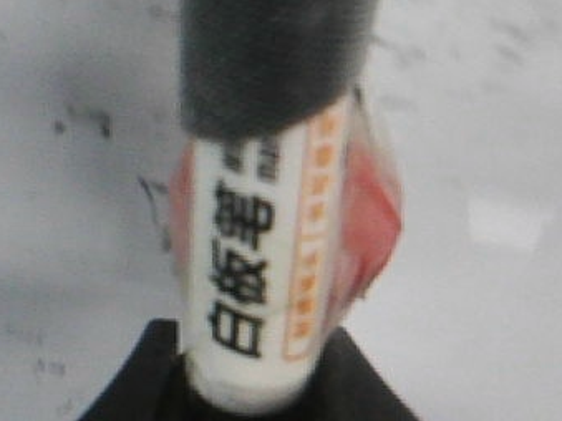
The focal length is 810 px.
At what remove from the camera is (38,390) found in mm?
168

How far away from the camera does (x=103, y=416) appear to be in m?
0.091

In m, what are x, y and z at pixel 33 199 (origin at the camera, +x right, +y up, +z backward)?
(-0.041, 0.002, -0.133)

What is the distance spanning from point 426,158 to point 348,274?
0.102 feet

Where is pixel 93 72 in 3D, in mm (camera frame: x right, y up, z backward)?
(-27, 20, -116)

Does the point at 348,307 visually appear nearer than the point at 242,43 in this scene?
No

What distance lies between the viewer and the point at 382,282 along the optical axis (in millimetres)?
144

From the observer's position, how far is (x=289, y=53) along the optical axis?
7.3cm

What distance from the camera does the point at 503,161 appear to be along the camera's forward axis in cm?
12.6

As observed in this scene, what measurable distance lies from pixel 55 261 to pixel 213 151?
71 mm

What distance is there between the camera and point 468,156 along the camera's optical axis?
0.126 metres

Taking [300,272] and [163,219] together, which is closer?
[300,272]

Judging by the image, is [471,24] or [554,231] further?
[554,231]

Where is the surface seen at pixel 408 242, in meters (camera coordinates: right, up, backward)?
(0.021, -0.005, -0.138)

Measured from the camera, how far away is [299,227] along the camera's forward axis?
8.5 centimetres

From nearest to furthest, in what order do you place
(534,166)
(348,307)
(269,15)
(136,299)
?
(269,15) < (348,307) < (534,166) < (136,299)

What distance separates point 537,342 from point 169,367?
8.0 centimetres

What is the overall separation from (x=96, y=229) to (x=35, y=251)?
0.013m

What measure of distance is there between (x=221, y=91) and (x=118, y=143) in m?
0.052

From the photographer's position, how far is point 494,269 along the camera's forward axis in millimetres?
142

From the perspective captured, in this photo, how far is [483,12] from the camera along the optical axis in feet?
0.359

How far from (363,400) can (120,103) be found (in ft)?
0.185

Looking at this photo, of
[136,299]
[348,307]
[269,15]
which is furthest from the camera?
[136,299]
